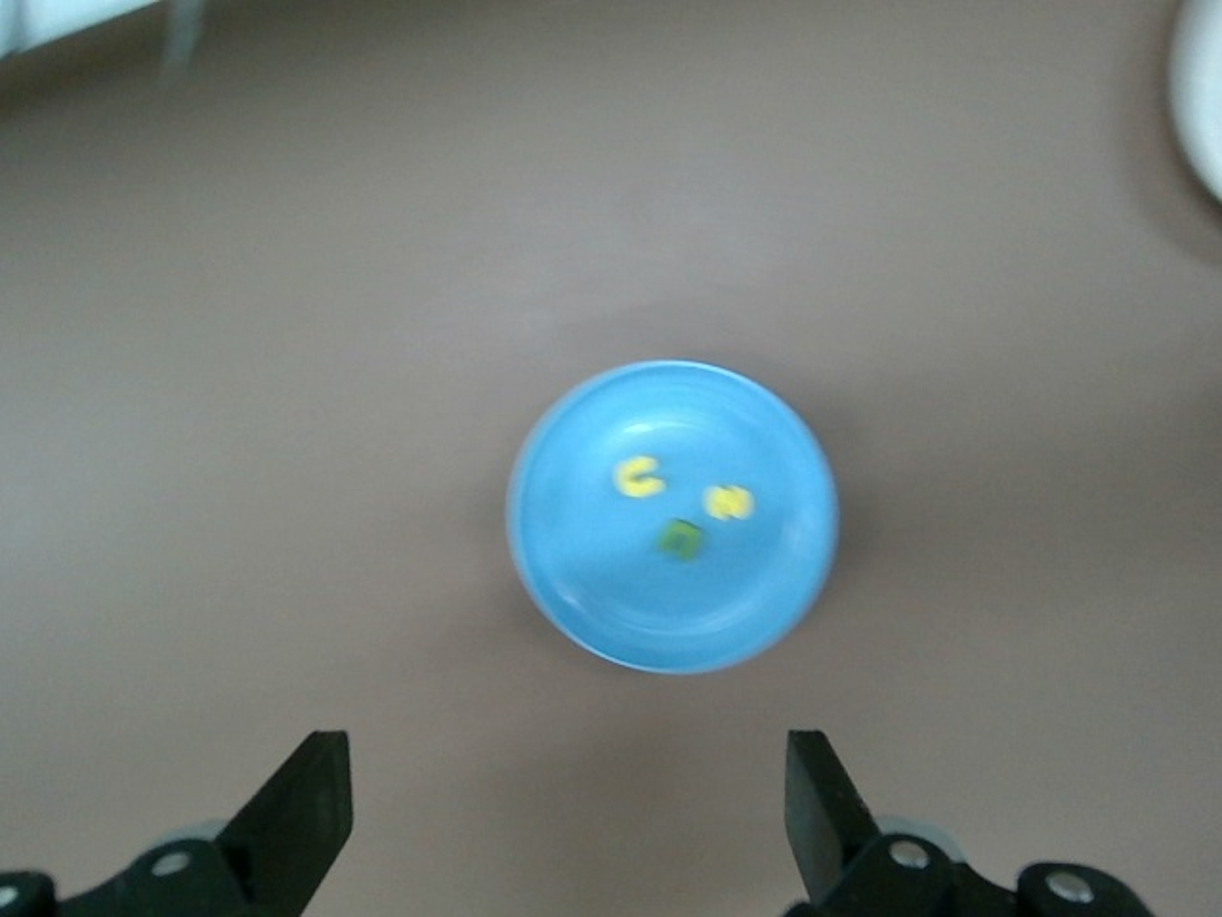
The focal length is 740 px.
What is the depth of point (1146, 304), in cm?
44.6
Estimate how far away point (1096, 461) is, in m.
0.462
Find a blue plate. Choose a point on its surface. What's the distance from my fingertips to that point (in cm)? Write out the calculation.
Where the fingertips would meet: pixel (570, 746), depth: about 16.4 cm
Blue plate: pixel (673, 491), depth: about 47.1 cm
Ahead = object depth - fingertip depth = 47.1 - 16.4 = 30.7 cm
Right of the fingertips: about 4.6 cm
Down from the fingertips: about -4.6 cm
Straight-line distance = sqrt(ahead^2 + right^2 + down^2) = sqrt(30.7^2 + 4.6^2 + (-4.6)^2) = 31.4 cm
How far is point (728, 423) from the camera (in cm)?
46.0
